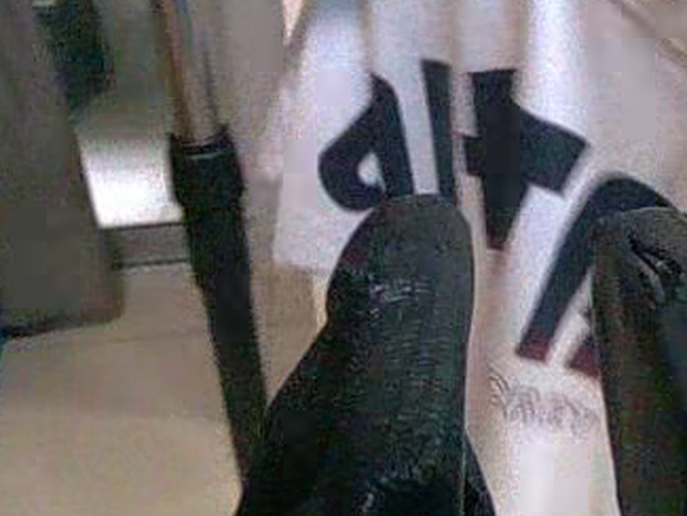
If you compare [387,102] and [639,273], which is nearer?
[639,273]

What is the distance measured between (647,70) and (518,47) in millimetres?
54

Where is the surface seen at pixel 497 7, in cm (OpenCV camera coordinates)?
(6.4, -10.4, 34.2)

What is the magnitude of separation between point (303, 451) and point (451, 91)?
1.076 ft

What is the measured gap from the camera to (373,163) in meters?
0.423

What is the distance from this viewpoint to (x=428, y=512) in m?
0.063

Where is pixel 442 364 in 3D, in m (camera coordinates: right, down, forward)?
(0.008, 0.009, 0.070)

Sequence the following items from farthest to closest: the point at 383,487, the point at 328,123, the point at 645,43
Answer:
1. the point at 328,123
2. the point at 645,43
3. the point at 383,487

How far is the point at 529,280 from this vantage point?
35.4 cm

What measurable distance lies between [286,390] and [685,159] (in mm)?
275

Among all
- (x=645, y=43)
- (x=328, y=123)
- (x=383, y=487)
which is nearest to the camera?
(x=383, y=487)

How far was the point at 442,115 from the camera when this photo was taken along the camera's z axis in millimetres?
386

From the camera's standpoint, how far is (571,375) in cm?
35.6

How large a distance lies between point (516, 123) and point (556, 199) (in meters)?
0.035

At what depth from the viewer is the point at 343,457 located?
0.063 metres

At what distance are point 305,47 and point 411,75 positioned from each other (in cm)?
5.7

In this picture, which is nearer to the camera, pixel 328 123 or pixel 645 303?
pixel 645 303

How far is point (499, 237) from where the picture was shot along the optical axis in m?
0.361

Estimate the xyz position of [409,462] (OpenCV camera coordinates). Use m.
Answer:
(0.005, 0.015, 0.062)

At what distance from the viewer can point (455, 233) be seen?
89 millimetres

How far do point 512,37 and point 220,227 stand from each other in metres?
0.165

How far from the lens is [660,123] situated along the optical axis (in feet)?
1.014
